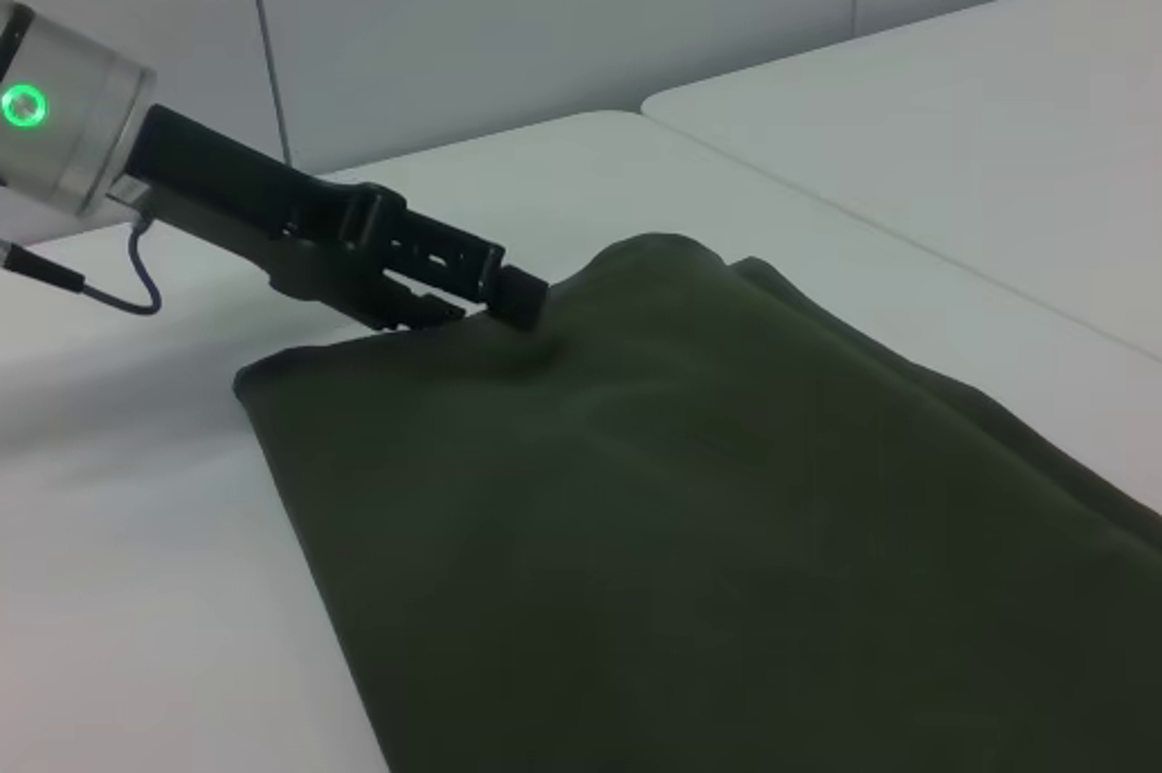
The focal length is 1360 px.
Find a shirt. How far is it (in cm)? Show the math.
Position in the image: (727, 506)
Edge pixels: (284, 503), (1140, 503)
Span in pixels = 1140 - 284 = 856 px
Actual span ≈ 26.8 cm
Depth = focal length × actual span / span in pixels = 1360 × 26.8 / 856 = 42.6 cm
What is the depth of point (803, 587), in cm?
39.0
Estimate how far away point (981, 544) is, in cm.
39.9
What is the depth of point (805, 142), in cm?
72.7
